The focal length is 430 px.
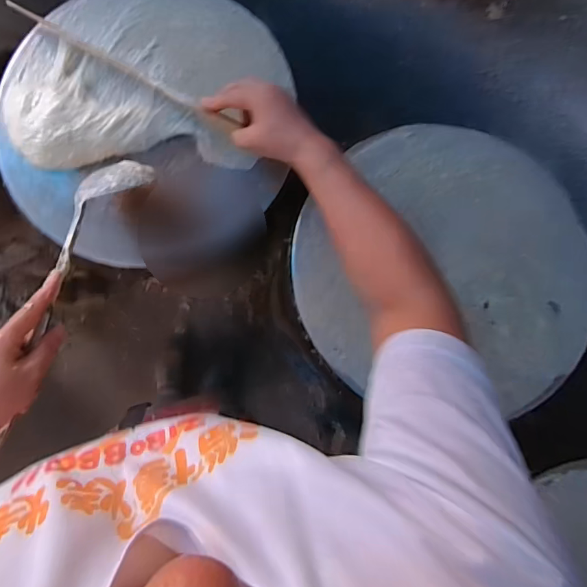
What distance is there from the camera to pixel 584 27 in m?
0.51

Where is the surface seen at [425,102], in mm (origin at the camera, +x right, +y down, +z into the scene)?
(212, -314, 701)

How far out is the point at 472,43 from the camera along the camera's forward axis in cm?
59.0

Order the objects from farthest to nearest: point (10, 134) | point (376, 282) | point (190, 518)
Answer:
point (10, 134)
point (376, 282)
point (190, 518)

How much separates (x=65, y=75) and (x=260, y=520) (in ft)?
1.74

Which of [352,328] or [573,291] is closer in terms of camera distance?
[352,328]

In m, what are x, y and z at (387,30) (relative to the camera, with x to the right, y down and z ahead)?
(0.139, -0.394, 0.626)

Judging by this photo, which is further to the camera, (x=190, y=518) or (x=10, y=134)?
(x=10, y=134)

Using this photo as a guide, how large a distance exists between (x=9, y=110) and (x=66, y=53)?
102mm

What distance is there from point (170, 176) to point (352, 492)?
1.326 ft

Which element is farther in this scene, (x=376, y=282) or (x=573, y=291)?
(x=573, y=291)

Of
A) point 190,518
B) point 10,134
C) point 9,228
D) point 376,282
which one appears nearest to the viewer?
point 190,518

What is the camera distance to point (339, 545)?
231mm

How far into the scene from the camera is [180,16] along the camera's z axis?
0.52 m

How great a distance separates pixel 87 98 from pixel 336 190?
33.0 centimetres

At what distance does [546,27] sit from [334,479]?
576 mm

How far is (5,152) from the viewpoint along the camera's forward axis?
491mm

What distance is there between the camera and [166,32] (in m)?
0.51

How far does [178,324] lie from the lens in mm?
1339

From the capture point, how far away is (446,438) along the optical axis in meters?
0.26

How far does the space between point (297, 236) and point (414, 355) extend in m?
0.27

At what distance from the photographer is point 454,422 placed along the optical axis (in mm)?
270

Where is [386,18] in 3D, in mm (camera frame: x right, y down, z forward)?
(134, -402, 610)
